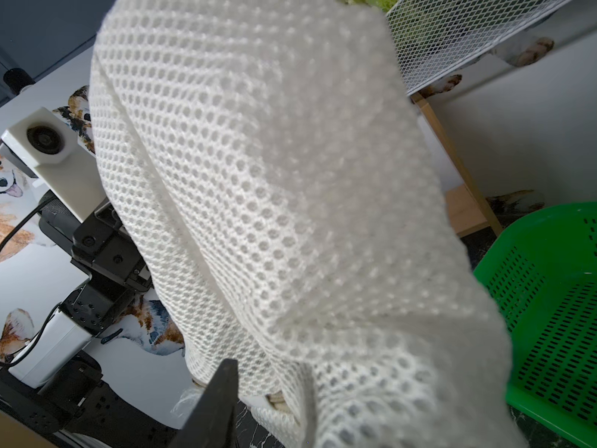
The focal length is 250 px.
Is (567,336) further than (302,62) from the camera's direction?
Yes

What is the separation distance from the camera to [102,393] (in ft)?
1.342

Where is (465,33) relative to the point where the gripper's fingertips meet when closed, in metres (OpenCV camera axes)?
(0.204, -0.262, 0.225)

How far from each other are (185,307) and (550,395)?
0.430 meters

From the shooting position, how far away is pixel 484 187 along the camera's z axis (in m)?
0.578

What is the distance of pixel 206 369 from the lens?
0.482 feet

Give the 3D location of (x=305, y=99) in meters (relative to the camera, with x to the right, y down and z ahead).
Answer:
(0.001, -0.031, 0.068)

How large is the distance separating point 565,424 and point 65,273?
942 millimetres

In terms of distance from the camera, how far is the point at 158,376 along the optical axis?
717mm

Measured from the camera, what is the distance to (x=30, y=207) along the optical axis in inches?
23.30

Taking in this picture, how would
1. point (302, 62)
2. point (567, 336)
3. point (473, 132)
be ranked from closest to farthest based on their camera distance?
point (302, 62)
point (567, 336)
point (473, 132)

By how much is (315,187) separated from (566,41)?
0.504 m

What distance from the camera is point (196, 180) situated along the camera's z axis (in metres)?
0.080

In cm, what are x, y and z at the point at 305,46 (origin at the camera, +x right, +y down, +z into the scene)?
(0.1, -4.4, 6.8)

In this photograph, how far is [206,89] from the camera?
72mm

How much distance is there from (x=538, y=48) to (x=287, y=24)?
49.5cm

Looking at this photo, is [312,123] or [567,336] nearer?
[312,123]

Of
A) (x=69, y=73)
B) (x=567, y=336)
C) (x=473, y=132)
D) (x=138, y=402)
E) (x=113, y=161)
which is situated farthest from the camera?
(x=138, y=402)

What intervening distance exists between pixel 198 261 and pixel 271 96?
9.2 centimetres

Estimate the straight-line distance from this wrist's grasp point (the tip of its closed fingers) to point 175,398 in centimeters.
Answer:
86.9

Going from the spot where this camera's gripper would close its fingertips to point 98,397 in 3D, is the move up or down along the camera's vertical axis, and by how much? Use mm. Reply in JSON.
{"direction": "down", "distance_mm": 231}

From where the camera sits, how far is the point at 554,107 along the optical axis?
0.422m

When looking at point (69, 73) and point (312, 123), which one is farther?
point (69, 73)

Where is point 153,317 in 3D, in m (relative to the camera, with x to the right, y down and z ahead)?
(-0.441, 0.264, 0.713)

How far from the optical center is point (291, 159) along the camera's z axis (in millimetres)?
68

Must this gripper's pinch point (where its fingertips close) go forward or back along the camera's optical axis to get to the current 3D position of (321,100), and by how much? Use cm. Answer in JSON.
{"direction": "back", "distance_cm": 2.6}

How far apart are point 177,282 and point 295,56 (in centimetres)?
11.7
